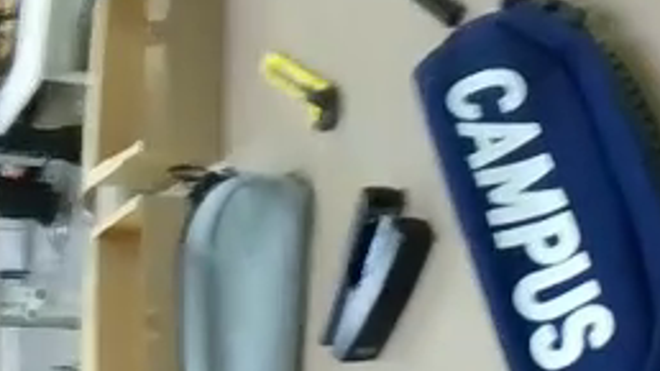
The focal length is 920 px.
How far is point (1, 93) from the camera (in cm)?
249.6
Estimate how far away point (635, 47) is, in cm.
44.7
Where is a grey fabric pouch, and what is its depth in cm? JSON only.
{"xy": [246, 236], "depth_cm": 70.3}
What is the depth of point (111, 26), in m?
1.057
